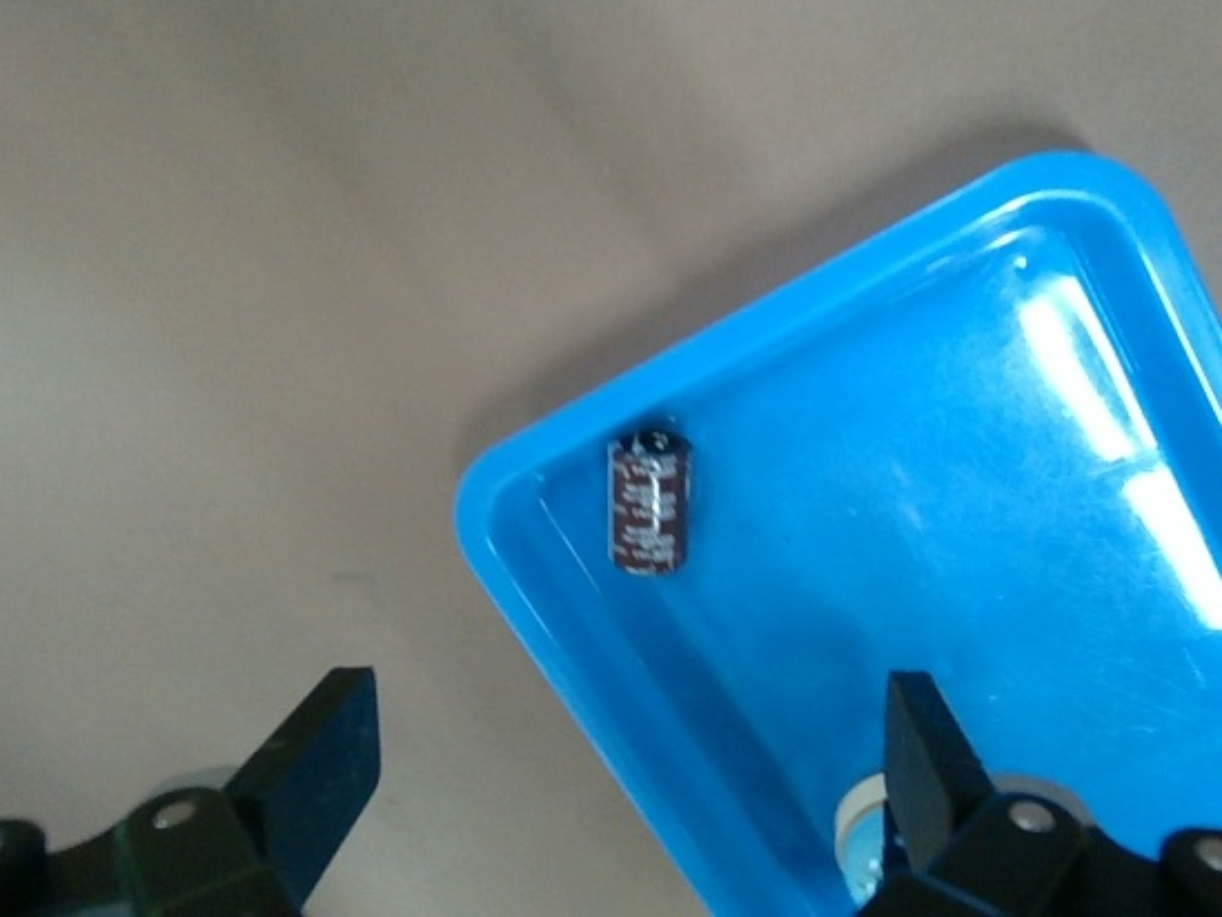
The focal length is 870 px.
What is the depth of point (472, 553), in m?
0.32
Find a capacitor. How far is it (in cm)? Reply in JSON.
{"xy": [646, 495], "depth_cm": 30.2}
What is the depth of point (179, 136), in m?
0.33
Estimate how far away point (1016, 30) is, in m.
0.27
